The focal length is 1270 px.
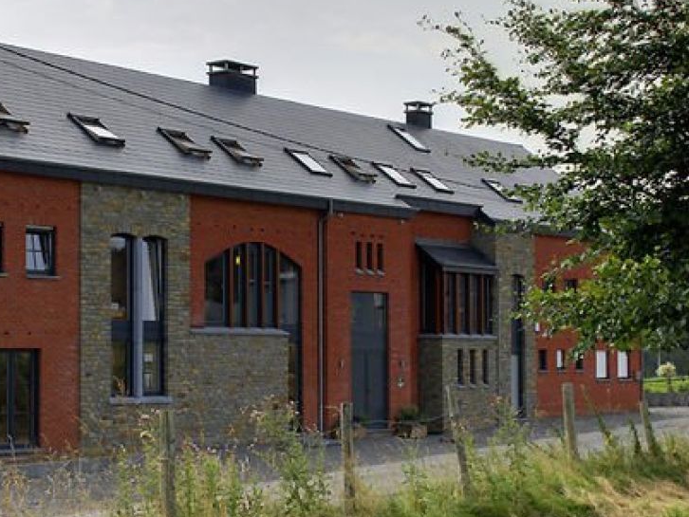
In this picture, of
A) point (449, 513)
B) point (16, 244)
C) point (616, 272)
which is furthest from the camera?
point (16, 244)

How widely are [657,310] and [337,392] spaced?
14.2m

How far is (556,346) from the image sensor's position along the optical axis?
39032mm

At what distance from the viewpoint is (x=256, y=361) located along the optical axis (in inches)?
1090

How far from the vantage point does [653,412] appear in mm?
41208

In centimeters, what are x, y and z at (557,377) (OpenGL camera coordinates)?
(643, -360, -3898)

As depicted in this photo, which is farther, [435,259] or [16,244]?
[435,259]

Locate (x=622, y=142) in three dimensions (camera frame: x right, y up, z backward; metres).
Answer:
(3.79, 1.58, -17.81)

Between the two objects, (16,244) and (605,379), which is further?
(605,379)

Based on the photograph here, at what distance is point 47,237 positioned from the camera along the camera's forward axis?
23633mm

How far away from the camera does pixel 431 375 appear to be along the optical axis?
3325 centimetres

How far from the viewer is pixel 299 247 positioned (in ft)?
96.1

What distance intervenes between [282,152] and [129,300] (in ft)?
25.6

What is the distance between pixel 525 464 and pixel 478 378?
22.6 metres

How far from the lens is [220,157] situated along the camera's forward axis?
28.7 meters

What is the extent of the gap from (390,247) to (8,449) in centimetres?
1261

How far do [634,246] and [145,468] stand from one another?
10.2m

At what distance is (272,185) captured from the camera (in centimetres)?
2866

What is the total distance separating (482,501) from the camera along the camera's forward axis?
11.2m

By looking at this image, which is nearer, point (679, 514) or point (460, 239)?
point (679, 514)

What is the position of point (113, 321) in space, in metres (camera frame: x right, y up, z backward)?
(-4.54, -1.23, -24.82)

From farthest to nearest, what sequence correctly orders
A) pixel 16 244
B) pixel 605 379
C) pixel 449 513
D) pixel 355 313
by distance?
pixel 605 379 → pixel 355 313 → pixel 16 244 → pixel 449 513

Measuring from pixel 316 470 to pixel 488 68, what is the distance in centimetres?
932
